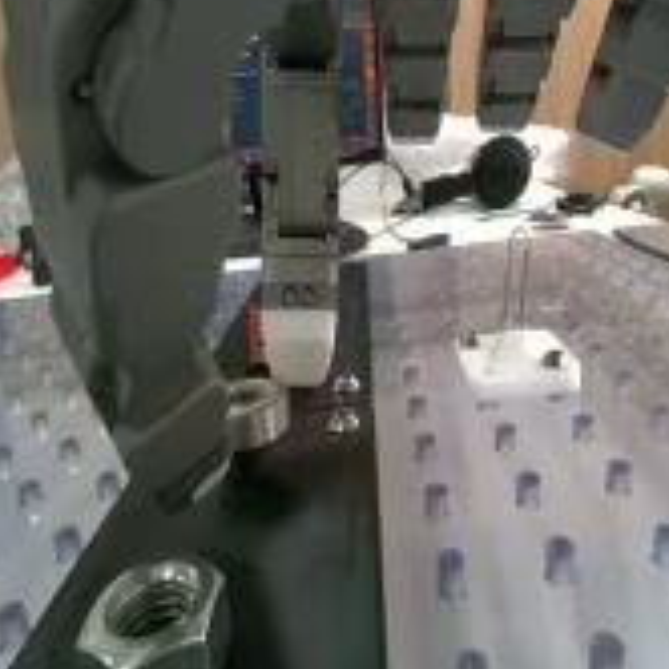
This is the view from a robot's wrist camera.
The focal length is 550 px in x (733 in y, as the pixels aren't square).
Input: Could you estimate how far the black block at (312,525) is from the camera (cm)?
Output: 12.6 centimeters.
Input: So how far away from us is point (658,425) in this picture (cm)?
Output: 15.7 centimeters.
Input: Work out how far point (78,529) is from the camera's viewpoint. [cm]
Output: 15.3 centimeters.
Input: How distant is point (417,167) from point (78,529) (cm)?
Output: 97.5 centimeters.
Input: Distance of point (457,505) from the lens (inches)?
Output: 5.5 inches.
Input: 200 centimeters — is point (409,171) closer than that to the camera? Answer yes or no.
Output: Yes.
